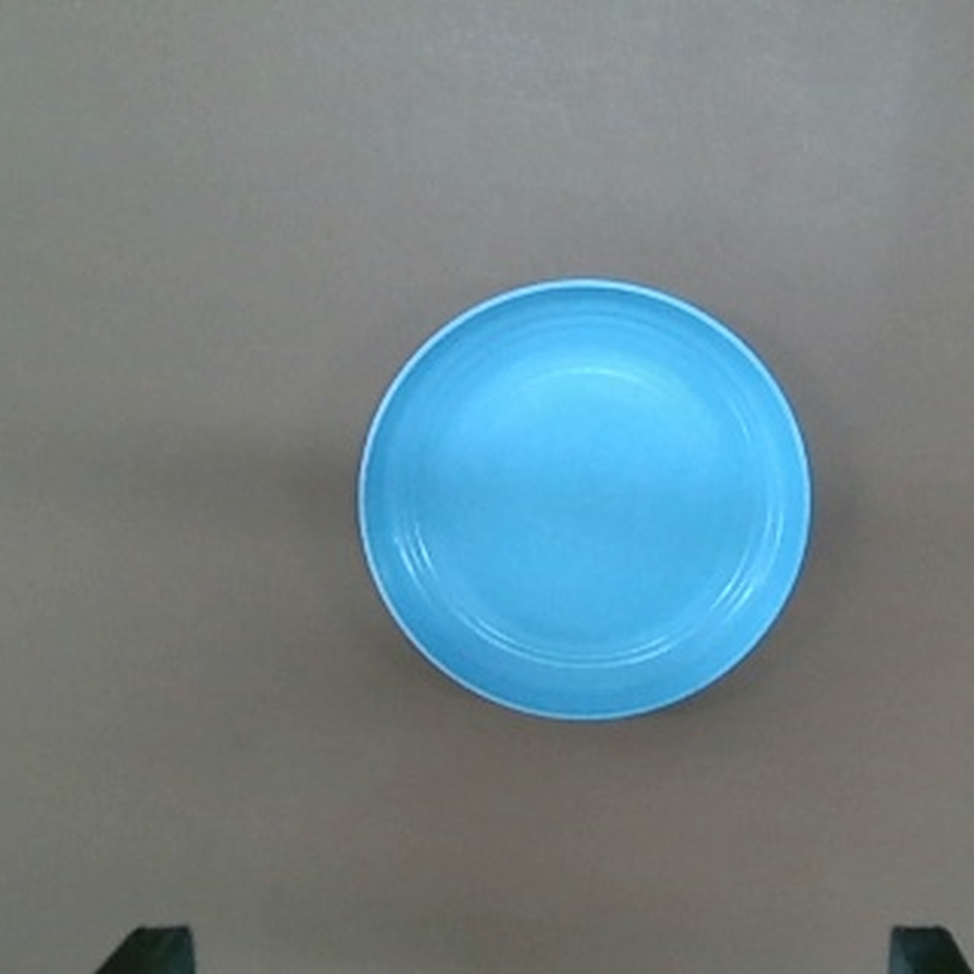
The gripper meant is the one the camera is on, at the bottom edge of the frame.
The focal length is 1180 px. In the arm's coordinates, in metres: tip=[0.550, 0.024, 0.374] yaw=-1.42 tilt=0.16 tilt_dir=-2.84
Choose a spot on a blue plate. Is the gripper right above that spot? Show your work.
Blue plate: pixel (587, 487)
Spot straight below the gripper: (574, 441)
Error right in the picture ~ 0.006 m
Error up in the picture ~ -0.021 m
Picture right, in the arm's axes = (cos(yaw), sin(yaw)) = (cos(-1.42), sin(-1.42)) = (0.150, -0.989)
Picture up, in the arm's axes = (-sin(yaw), cos(yaw)) = (0.989, 0.150)
Move = error right * picture right + error up * picture up = 0.006 * (0.150, -0.989) + (-0.021) * (0.989, 0.150) = (-0.020, -0.009) m
Target = tip + move = (0.550, 0.024) + (-0.020, -0.009) = (0.530, 0.015) m
Distance to move = sqrt((-0.020)**2 + (-0.009)**2) = 0.022 m
Lined up (within 0.02 m)? 0.022 >= 0.02, so no
